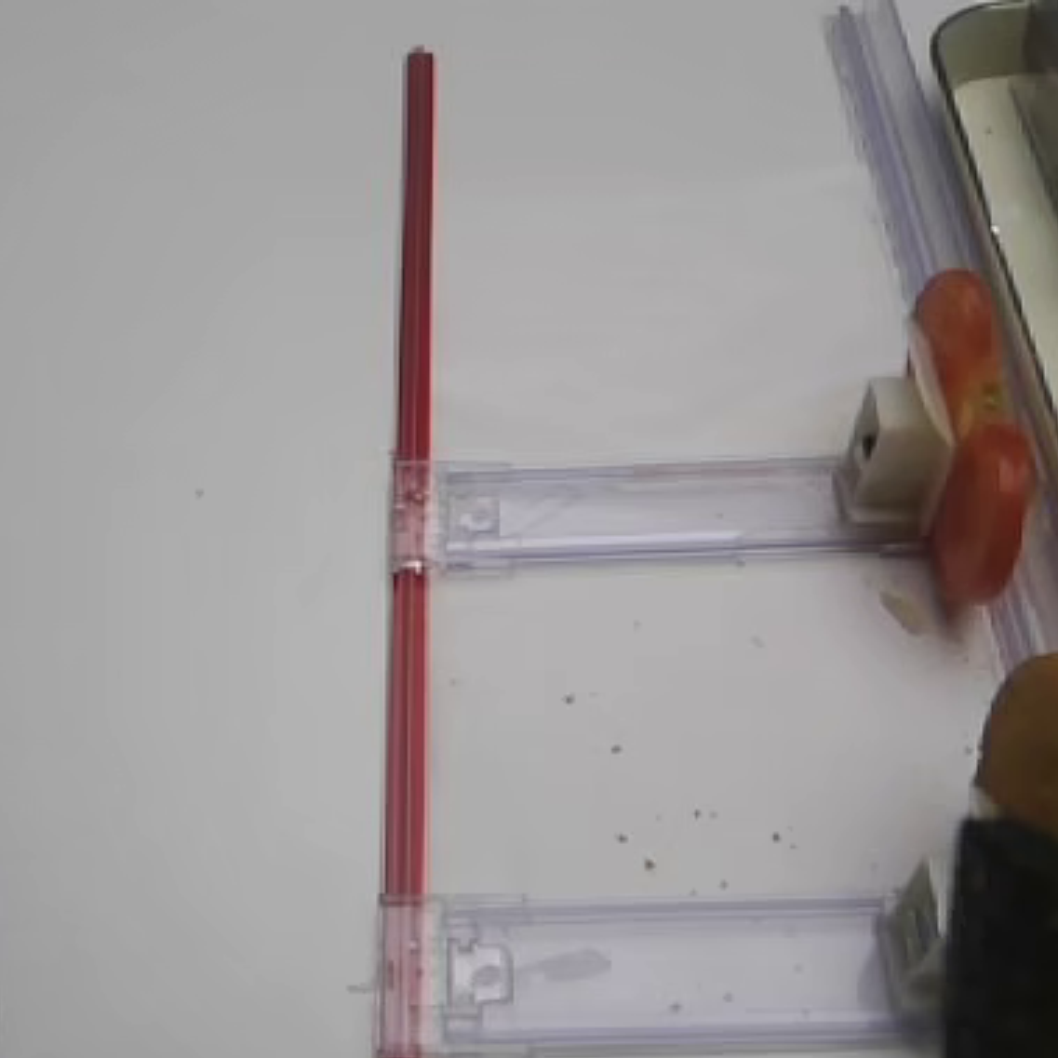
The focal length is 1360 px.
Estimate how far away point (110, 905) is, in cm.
34.9
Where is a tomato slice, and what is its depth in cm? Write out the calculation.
Pixel: (978, 523)
Edges: (959, 606), (1005, 422)
Apparent span = √((1005 - 959)² + (606 - 422)²) = 190 px
Physical span ≈ 4.9 cm
Depth = focal length × physical span / apparent span = 1360 × 4.9 / 190 = 35.1 cm
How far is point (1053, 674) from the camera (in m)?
0.282
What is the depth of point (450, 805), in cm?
35.9
